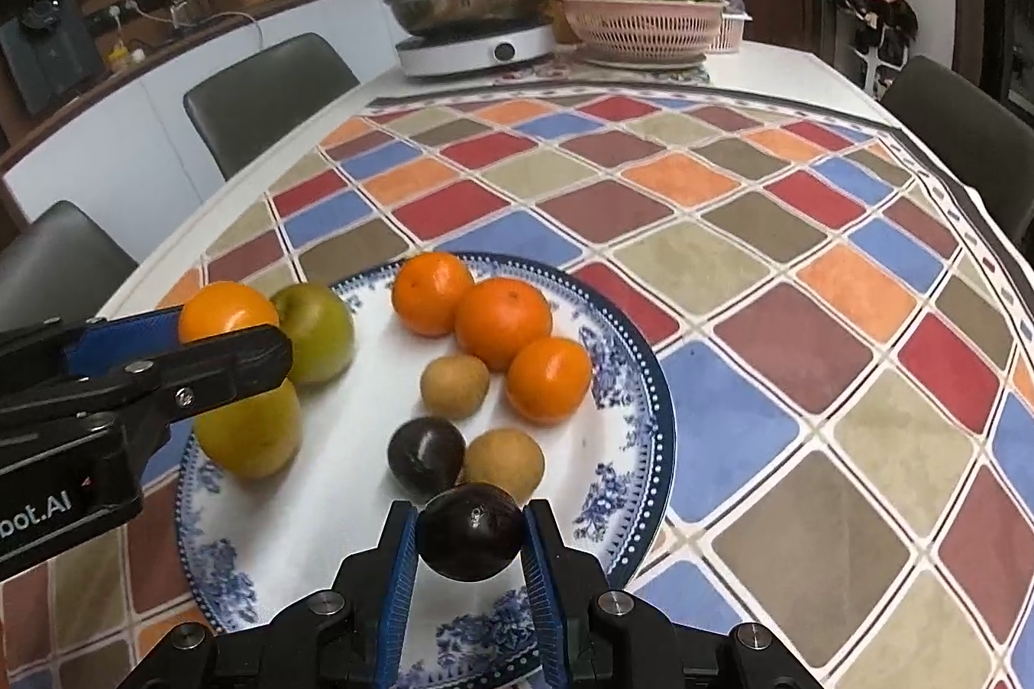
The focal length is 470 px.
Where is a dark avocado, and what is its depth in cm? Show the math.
Position in the image: (472, 528)
Endpoints: (436, 497), (505, 566)
Size in pixels = √((505 − 436)² + (566 − 497)²) = 98 px
Physical size ≈ 2.4 cm
Depth = focal length × physical size ÷ size in pixels = 470 × 2.4 ÷ 98 = 11.5 cm
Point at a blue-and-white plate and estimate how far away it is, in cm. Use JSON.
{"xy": [256, 546], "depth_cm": 17.0}
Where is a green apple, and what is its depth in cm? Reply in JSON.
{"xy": [315, 318], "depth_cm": 19.8}
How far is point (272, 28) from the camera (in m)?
0.97
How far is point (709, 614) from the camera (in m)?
0.13
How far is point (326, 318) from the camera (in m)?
0.20
